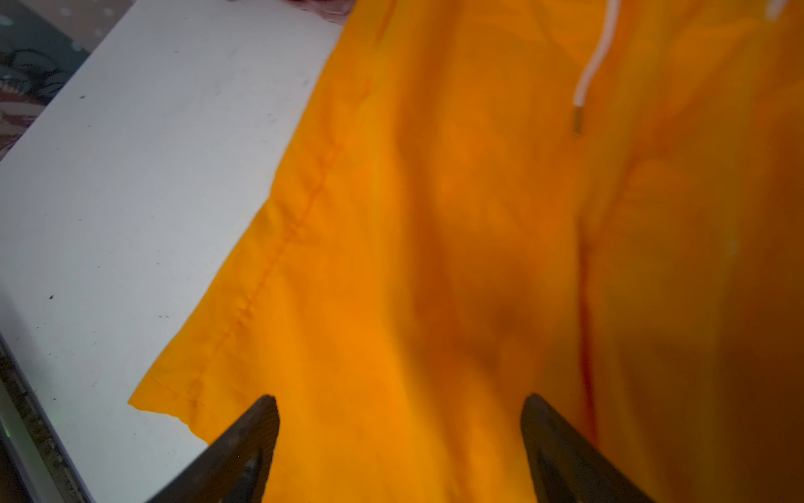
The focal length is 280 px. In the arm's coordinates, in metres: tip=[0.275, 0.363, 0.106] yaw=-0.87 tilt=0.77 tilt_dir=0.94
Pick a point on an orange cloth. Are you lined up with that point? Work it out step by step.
Orange cloth: pixel (473, 302)
Spot straight below the gripper: (426, 375)
Error right in the picture ≈ 0.029 m
Error up in the picture ≈ 0.039 m
Picture right, in the arm's axes = (cos(yaw), sin(yaw)) = (cos(-0.87), sin(-0.87)) = (0.645, -0.764)
Picture up, in the arm's axes = (-sin(yaw), cos(yaw)) = (0.764, 0.645)
Move = error right · picture right + error up · picture up = 0.029 · (0.645, -0.764) + 0.039 · (0.764, 0.645) = (0.049, 0.003) m
Goal = tip + move = (0.275, 0.363) + (0.049, 0.003) = (0.324, 0.366) m
Distance to move = √(0.049² + 0.003²) = 0.049 m
Lined up (within 0.02 m)? 0.049 ≥ 0.02, so no
